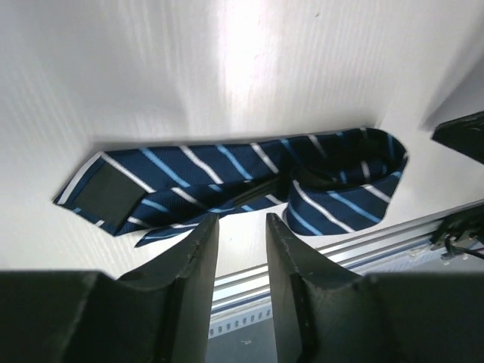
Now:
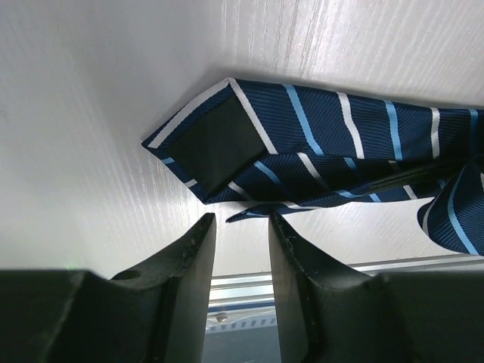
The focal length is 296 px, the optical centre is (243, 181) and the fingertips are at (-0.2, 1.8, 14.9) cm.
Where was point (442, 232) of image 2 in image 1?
[295, 225]
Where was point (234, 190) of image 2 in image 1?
[133, 222]
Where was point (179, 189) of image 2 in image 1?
[92, 229]
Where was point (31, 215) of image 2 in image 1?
out of view
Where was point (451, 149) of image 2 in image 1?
[284, 164]
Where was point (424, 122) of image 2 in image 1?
[251, 152]
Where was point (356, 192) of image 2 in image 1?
[224, 207]
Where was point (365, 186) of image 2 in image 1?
[229, 202]
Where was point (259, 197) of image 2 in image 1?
[155, 223]
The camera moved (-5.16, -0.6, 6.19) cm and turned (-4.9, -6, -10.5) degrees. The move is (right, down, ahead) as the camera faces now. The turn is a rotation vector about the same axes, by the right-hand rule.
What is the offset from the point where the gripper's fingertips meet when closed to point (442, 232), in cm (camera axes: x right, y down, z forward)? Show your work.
Same point in image 1: (295, 225)
Lens distortion: small
Without the rotation = (295, 225) rotated by (4.9, 6, 10.5) degrees = (320, 212)
Parallax in x = 320 - 442 = -122 px
Pixels from centre = 320 - 243 = 77 px
Depth = (focal length * move right - pixels from centre * move ahead) / parallax = (296 * (-5.16) - 77 * 6.19) / (-122) = (-1527.36 - 476.63) / (-122) = -2003.99 / (-122) = 16.4 cm
Right of the camera = (x - centre x) * depth / focal length = (442 - 243) * 16.4 / 296 = 11.0 cm
Down from the camera = (y - centre y) * depth / focal length = (232 - 181) * 16.4 / 296 = 2.8 cm
Offset = (right, down, depth) - fingertips = (11.0, 2.8, 16.4) - (-0.2, 1.8, 14.9) = (11.2, 1.0, 1.5) cm
Between the fingers? no
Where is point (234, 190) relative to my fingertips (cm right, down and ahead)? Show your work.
Same point in image 1: (133, 222)
Lens distortion: small
Without the rotation = (133, 222) rotated by (4.9, 6, 10.5) degrees = (164, 179)
Parallax in x = 164 - 234 = -70 px
Pixels from centre = 164 - 243 = -79 px
Depth = (focal length * move right - pixels from centre * move ahead) / parallax = (296 * (-5.16) - (-79) * 6.19) / (-70) = (-1527.36 - (-489.01)) / (-70) = -1038.35 / (-70) = 14.8 cm
Right of the camera = (x - centre x) * depth / focal length = (234 - 243) * 14.8 / 296 = -0.5 cm
Down from the camera = (y - centre y) * depth / focal length = (190 - 181) * 14.8 / 296 = 0.5 cm
Offset = (right, down, depth) - fingertips = (-0.5, 0.5, 14.8) - (-0.2, 1.8, 14.9) = (-0.3, -1.3, -0.1) cm
Between the fingers? maybe
